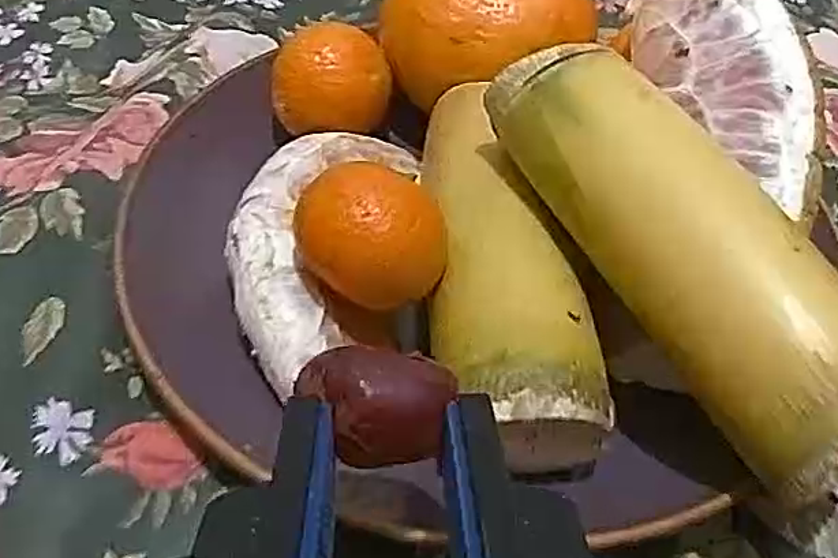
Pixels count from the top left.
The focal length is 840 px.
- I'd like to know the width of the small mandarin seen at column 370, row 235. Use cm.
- That'd be about 3.0 cm.
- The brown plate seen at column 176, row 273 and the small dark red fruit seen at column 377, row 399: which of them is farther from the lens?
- The brown plate sits farther back.
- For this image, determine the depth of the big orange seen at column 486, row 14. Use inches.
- Roughly 9.0 in.
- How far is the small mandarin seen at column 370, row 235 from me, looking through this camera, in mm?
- The camera is 167 mm from the small mandarin seen at column 370, row 235.
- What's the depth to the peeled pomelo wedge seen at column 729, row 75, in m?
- I'd estimate 0.191 m.
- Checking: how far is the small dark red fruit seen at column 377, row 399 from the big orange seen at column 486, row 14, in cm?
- About 13.8 cm.
